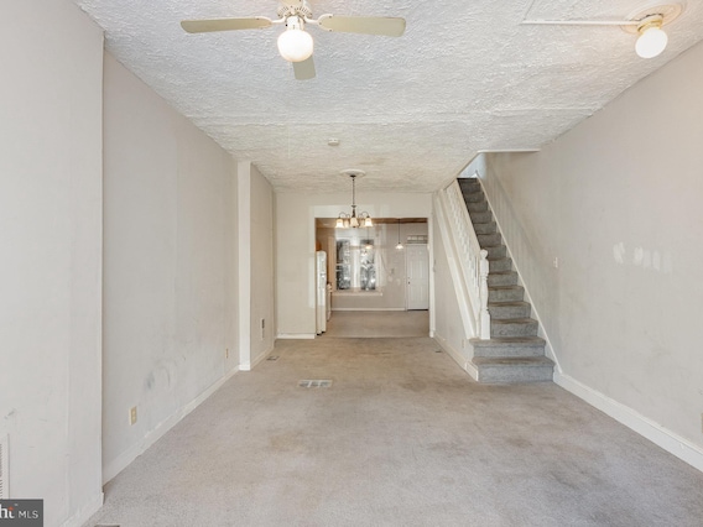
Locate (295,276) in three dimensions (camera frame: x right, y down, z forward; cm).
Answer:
(-106, 24, 711)

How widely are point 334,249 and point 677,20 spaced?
37.6 feet

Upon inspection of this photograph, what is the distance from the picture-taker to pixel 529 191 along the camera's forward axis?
193 inches

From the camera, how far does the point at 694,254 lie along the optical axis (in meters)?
2.46

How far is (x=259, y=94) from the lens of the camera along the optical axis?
3020mm

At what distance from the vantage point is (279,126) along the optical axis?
147 inches

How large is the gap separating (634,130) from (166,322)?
4060 mm

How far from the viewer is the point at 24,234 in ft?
5.39

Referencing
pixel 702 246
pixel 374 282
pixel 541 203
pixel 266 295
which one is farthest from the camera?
pixel 374 282

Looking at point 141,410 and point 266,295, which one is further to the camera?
point 266,295

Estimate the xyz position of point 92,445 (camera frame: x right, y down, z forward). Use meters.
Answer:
(-1.39, 0.98, 2.04)

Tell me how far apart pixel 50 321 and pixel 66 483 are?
0.81 metres

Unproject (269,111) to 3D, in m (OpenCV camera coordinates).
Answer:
(-0.73, -1.35, 3.37)

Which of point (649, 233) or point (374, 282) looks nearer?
point (649, 233)

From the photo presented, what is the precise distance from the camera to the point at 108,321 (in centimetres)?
240

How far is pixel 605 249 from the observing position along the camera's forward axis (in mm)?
3362

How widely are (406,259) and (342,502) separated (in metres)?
10.8

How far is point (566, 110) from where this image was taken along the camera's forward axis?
3.38m

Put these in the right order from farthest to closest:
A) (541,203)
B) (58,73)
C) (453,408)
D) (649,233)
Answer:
(541,203) → (453,408) → (649,233) → (58,73)

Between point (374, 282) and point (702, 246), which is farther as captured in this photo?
point (374, 282)

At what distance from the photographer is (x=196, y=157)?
3.69m

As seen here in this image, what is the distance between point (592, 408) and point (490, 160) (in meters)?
4.25

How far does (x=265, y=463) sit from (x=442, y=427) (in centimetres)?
146
